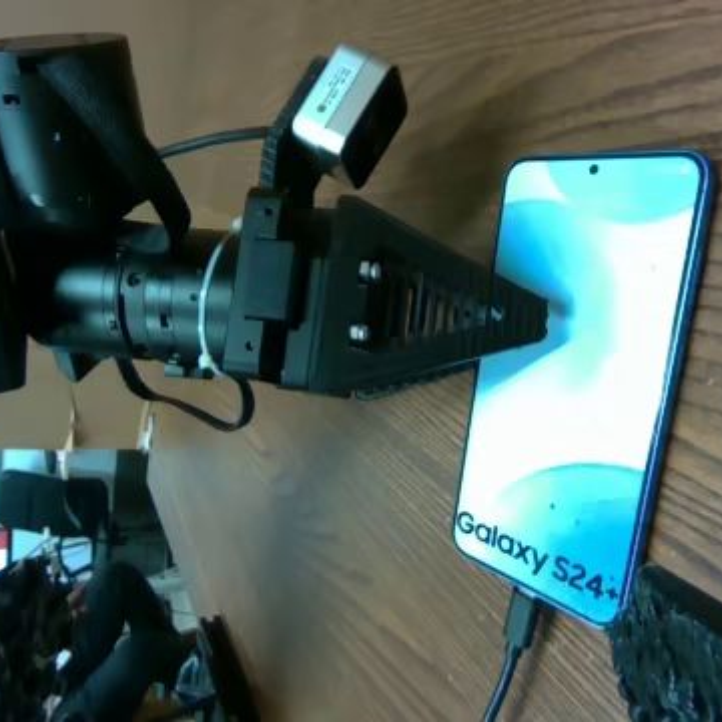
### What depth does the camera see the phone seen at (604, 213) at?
It's roughly 22.6 centimeters from the lens.

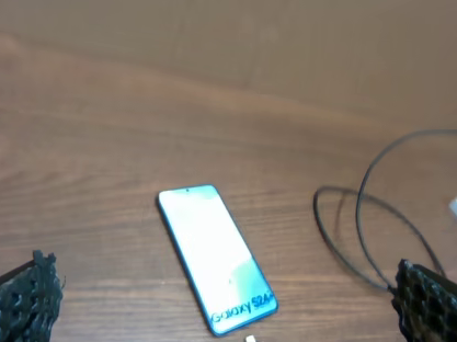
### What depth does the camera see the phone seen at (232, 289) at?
It's roughly 33.9 centimeters from the lens.

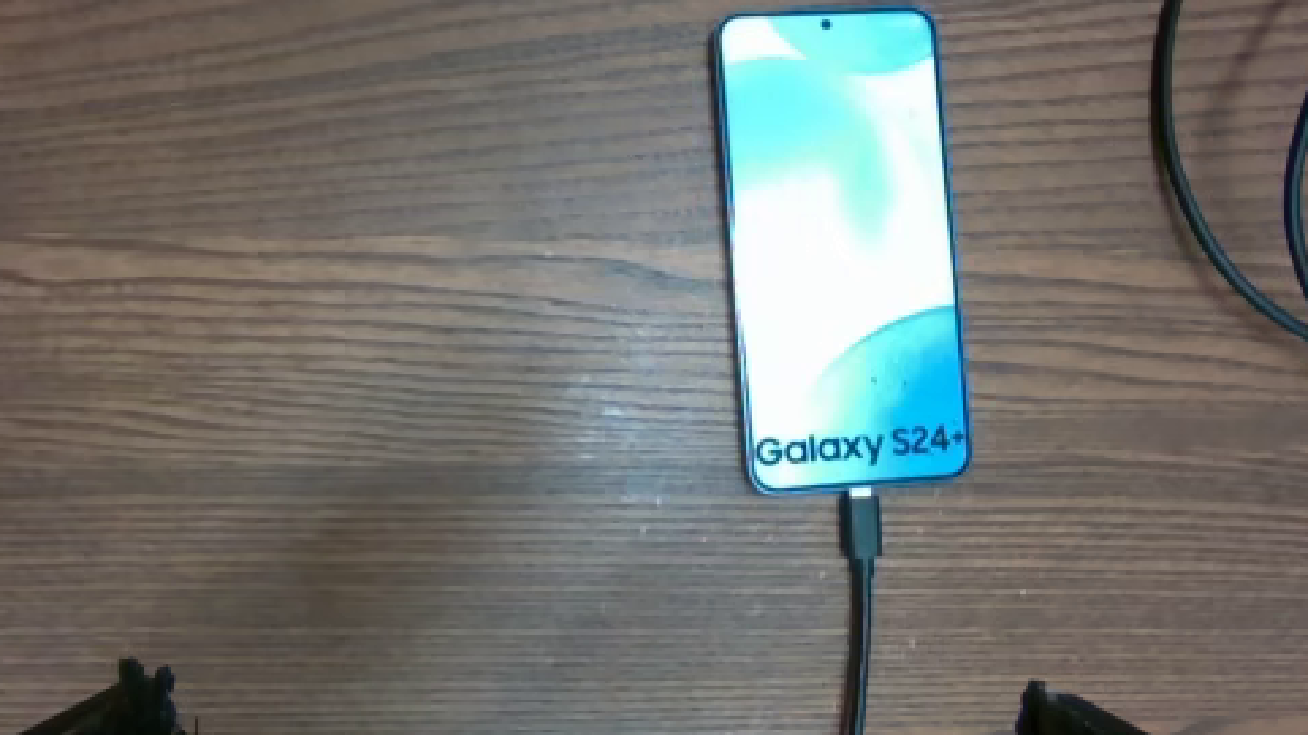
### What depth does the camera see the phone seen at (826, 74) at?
It's roughly 28.9 centimeters from the lens.

